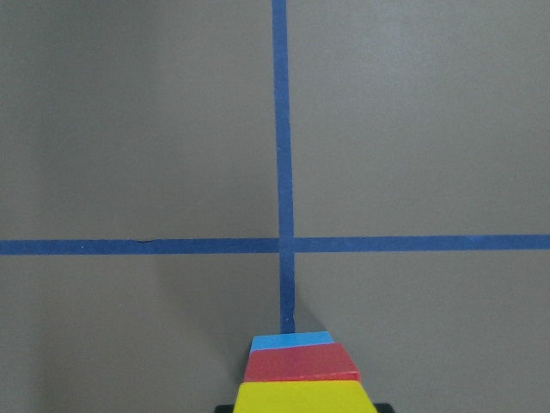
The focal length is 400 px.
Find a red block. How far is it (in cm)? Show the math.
Position in the image: (321, 361)
Edge pixels: (247, 363), (352, 362)
Span in pixels = sqrt((352 - 247)^2 + (363 - 362)^2) = 105 px
Real span ≈ 5.3 cm
Distance from the camera = focal length * real span / span in pixels = 400 * 5.3 / 105 = 20.2 cm
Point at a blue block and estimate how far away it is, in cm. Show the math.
Position in the image: (320, 337)
Edge pixels: (252, 344), (330, 335)
Span in pixels = sqrt((330 - 252)^2 + (344 - 335)^2) = 79 px
Real span ≈ 5.0 cm
Distance from the camera = focal length * real span / span in pixels = 400 * 5.0 / 79 = 25.3 cm
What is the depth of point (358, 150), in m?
0.269
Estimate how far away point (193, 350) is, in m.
0.265
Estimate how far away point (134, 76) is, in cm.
27.2
